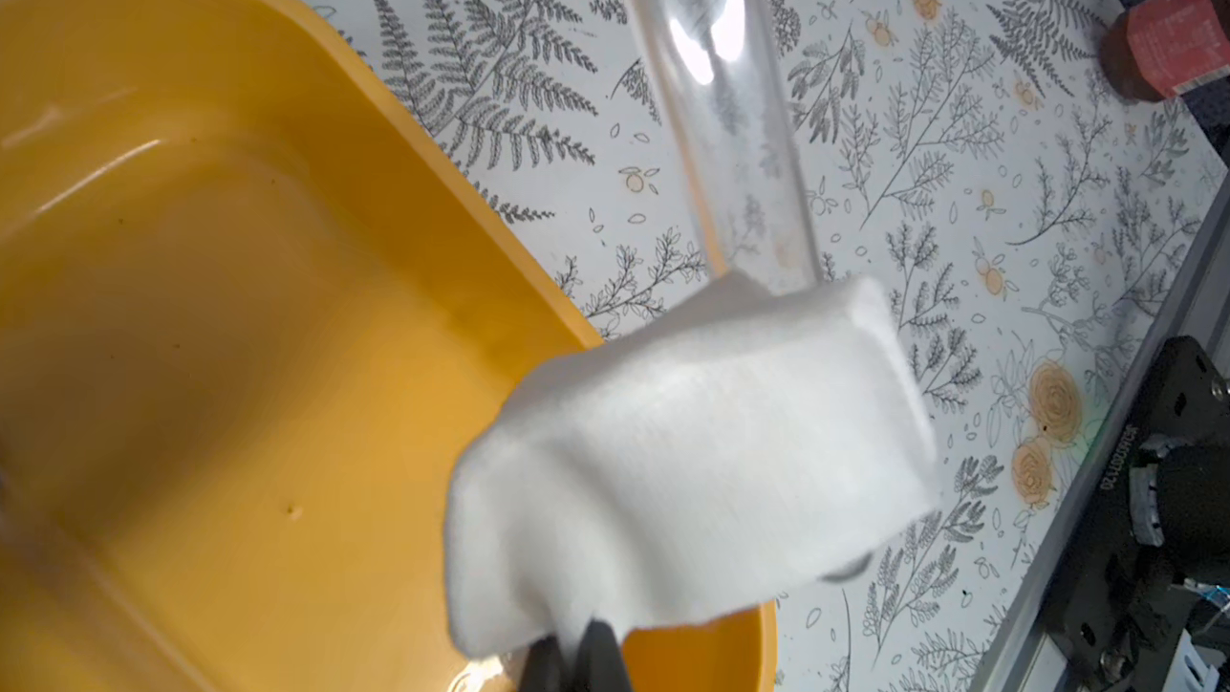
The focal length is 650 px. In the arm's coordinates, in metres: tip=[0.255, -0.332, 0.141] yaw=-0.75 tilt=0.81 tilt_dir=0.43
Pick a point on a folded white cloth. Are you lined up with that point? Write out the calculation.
Folded white cloth: pixel (691, 469)
Going straight down, the gripper lands at: (422, 559)
Gap right in the image ≈ 0.010 m
Gap up in the image ≈ 0.024 m
Image right, in the arm's axes = (cos(yaw), sin(yaw)) = (cos(-0.75), sin(-0.75)) = (0.732, -0.682)
Image up, in the arm's axes = (-sin(yaw), cos(yaw)) = (0.682, 0.732)
Move = gap right * image right + gap up * image up = 0.010 * (0.732, -0.682) + 0.024 * (0.682, 0.732) = (0.024, 0.011) m
New position = tip + move = (0.255, -0.332) + (0.024, 0.011) = (0.279, -0.321) m
Length of the move = sqrt(0.024^2 + 0.011^2) = 0.026 m
Lined up (within 0.02 m)? 0.026 >= 0.02, so no
